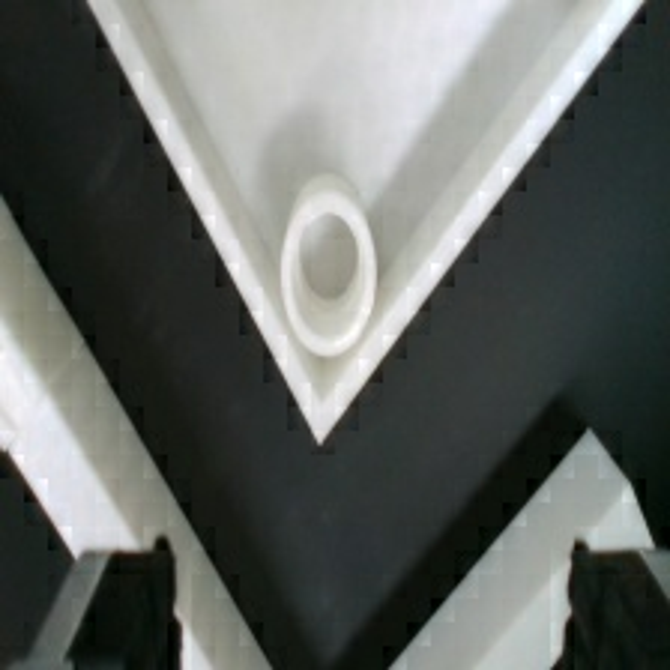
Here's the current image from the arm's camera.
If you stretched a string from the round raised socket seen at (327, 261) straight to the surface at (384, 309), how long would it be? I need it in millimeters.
29
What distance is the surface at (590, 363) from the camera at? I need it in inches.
7.8
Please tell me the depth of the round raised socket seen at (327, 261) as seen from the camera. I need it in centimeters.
18.2
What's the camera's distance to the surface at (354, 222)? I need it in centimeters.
15.4
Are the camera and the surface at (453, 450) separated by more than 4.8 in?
Yes.
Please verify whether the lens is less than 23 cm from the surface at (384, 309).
Yes.
